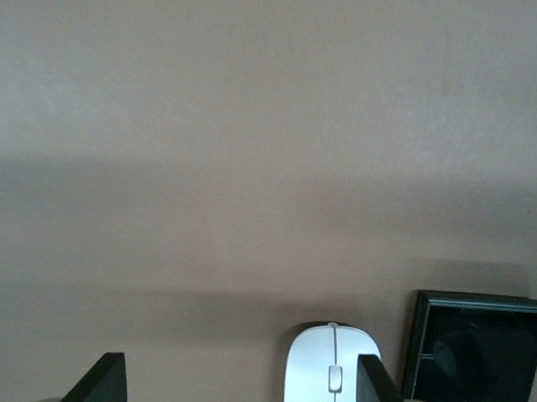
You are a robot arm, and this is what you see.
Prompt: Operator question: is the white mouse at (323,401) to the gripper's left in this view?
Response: no

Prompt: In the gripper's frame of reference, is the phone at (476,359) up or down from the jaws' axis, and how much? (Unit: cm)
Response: 2.1 down

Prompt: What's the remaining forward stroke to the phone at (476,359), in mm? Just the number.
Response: 64

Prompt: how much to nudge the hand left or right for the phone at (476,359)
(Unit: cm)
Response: 13.4 to the right

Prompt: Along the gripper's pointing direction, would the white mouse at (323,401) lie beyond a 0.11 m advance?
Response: no

